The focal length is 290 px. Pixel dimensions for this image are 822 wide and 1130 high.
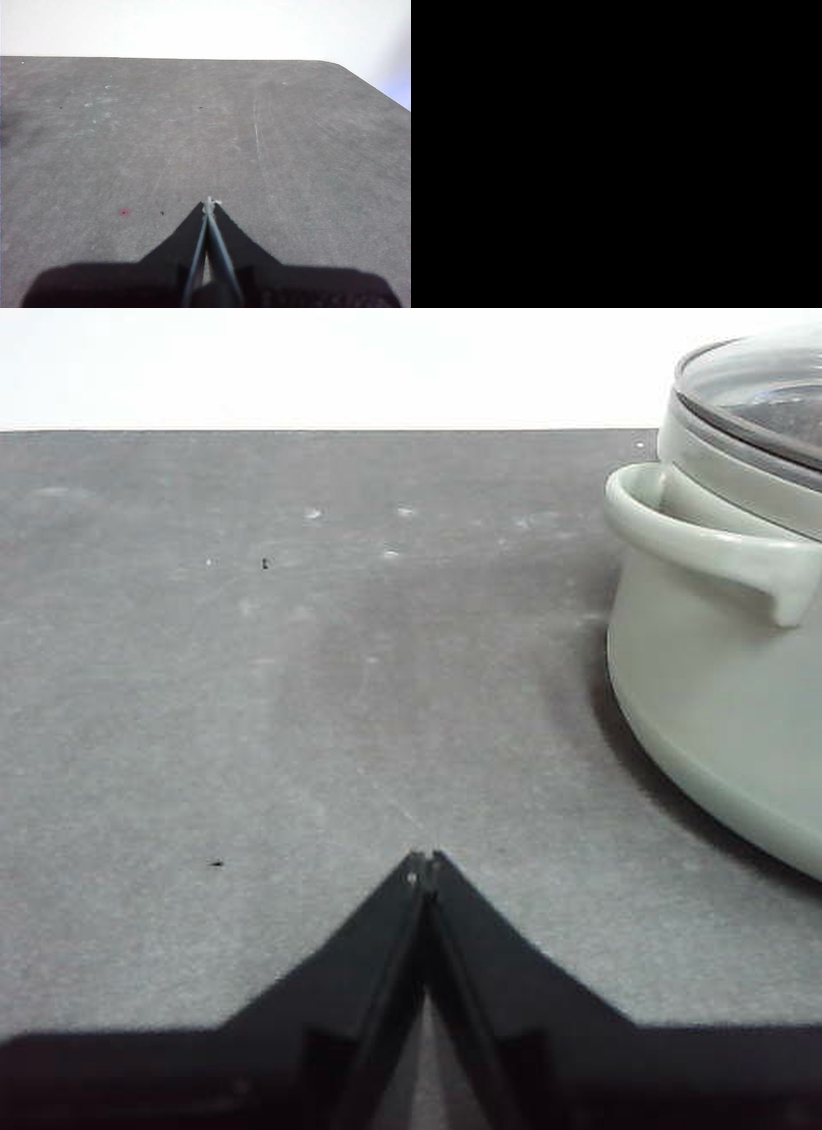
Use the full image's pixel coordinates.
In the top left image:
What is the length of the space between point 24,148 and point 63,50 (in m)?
0.41

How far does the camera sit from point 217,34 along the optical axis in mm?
686

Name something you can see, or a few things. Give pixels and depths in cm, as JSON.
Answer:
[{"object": "table", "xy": [193, 114], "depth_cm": 47.2}]

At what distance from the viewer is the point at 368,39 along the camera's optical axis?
714 mm

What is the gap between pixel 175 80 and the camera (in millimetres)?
604

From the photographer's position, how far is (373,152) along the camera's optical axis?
405 millimetres

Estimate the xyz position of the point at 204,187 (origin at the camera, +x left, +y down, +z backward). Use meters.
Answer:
(0.008, 0.039, -0.327)

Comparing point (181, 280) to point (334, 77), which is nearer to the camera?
point (181, 280)

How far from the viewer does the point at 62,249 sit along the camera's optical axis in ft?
0.82

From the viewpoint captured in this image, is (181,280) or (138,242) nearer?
(181,280)

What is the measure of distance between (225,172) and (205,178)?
29mm

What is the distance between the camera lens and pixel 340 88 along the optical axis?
2.033ft

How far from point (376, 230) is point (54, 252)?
298 mm

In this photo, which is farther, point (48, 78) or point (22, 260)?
point (48, 78)

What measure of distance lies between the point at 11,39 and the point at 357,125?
0.75m

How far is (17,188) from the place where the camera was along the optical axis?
1.015ft

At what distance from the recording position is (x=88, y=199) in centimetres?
30.1

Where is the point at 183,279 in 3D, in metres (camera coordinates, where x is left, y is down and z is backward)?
(0.006, 0.030, -0.069)
